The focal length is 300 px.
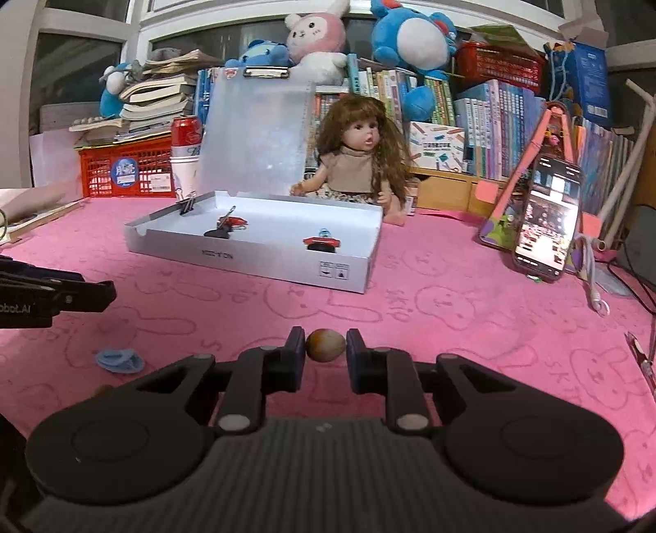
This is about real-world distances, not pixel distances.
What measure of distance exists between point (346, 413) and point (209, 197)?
458 mm

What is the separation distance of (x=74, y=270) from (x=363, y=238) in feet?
1.25

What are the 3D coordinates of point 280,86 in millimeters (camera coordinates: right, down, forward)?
(-92, -366, 565)

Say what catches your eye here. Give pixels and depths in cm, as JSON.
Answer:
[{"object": "small brown oval stone", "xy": [326, 346], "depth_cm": 12.7}]

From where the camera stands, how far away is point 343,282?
10.95 inches

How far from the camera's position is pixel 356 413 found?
156mm

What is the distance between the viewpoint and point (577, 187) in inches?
11.90

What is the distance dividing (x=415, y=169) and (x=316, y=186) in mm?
205

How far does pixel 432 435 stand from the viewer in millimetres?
53

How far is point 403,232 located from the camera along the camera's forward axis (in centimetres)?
47.0

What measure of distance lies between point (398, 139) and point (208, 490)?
1.869 ft

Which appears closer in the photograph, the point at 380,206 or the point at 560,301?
the point at 560,301

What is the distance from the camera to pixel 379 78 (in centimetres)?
58.4

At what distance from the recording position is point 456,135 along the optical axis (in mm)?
553

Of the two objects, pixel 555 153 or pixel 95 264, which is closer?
pixel 95 264

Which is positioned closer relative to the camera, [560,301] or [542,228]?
[560,301]

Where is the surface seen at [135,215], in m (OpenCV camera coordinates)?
(-0.352, -0.085, 0.488)

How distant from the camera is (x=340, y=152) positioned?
53.5cm
